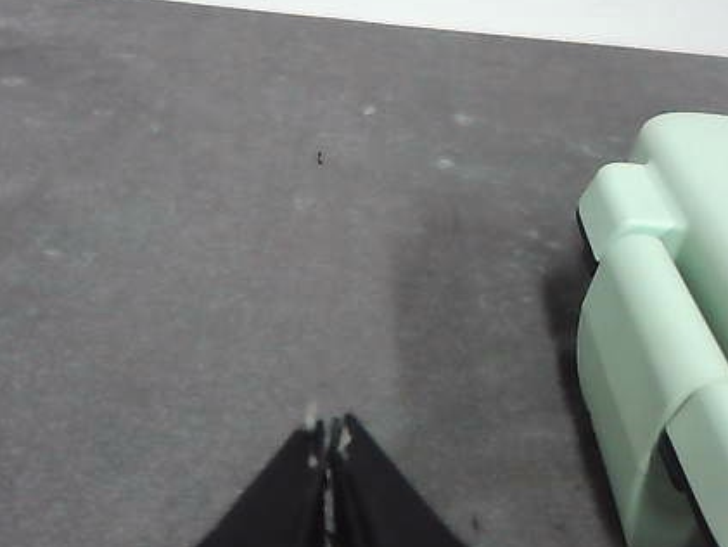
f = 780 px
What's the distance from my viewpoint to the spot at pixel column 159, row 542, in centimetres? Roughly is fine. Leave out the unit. 24
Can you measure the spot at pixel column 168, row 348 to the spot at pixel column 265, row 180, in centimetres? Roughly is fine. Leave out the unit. 15
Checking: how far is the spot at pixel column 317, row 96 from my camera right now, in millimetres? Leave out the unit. 539
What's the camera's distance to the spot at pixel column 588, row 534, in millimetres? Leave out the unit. 260
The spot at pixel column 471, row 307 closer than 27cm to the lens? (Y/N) N
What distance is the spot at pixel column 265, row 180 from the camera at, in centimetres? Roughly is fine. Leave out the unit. 43
